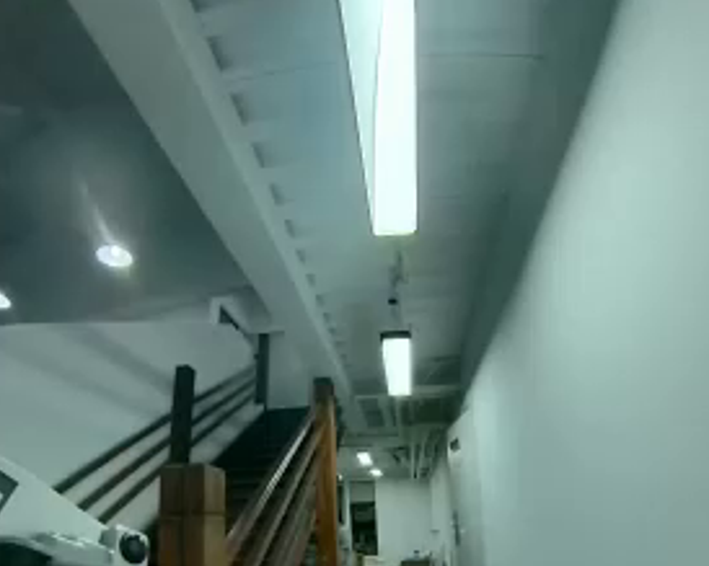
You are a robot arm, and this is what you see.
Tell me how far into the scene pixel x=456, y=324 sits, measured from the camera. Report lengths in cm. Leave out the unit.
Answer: 314.5
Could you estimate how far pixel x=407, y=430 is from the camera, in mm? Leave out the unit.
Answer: 4278
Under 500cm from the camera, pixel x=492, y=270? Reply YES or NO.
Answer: YES
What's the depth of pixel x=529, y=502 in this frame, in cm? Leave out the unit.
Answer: 159.0
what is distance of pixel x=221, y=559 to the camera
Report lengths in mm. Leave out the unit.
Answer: 927
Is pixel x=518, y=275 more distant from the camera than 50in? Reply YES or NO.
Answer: YES
